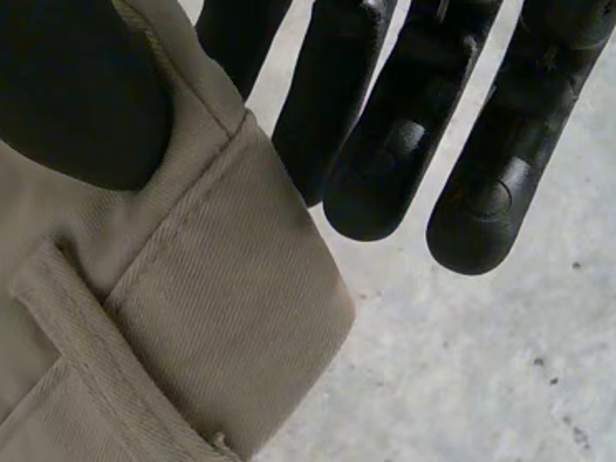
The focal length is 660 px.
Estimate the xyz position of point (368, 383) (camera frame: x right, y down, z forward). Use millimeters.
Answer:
(55, 140, 596)

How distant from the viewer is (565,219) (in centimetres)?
75.2

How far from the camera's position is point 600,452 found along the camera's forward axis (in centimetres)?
63.9

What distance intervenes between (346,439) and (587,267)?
348mm

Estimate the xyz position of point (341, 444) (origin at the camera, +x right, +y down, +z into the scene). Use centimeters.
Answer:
(2.9, 18.7, 56.5)

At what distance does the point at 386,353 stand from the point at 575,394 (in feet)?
0.667

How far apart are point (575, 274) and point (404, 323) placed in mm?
220

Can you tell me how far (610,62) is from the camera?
88.4 centimetres

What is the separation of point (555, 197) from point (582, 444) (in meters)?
0.275

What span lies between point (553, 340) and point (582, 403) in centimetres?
6.7

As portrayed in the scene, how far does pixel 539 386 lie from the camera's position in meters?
0.649

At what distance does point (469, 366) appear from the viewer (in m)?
0.634

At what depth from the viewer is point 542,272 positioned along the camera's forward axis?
0.711 meters

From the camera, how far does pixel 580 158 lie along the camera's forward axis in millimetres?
798

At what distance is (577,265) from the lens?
72.9 cm

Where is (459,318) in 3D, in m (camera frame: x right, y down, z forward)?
(0.149, 0.088, 0.653)

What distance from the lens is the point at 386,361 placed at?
2.005ft
